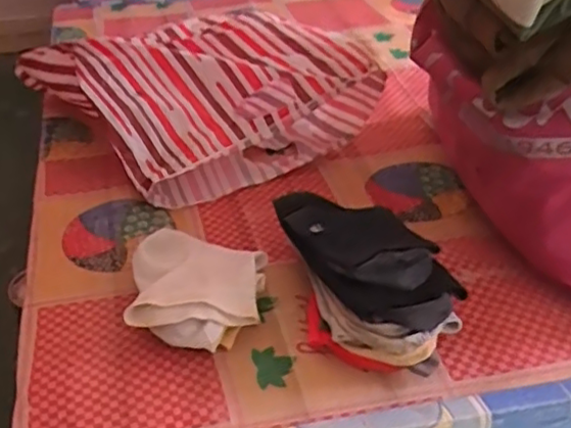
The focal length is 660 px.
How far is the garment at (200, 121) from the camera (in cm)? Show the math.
Endpoints: (16, 68), (384, 84)
Physical size ~ 44.7 cm
Size in the image = sqrt((384 - 16)**2 + (84 - 68)**2) = 368 px
Depth = focal length * physical size / size in the image = 660 * 44.7 / 368 = 80.2 cm
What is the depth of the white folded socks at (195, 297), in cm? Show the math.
Endpoints: (131, 265), (265, 287)
Physical size ~ 11.4 cm
Size in the image = sqrt((265 - 131)**2 + (287 - 265)**2) = 136 px
Depth = focal length * physical size / size in the image = 660 * 11.4 / 136 = 55.3 cm
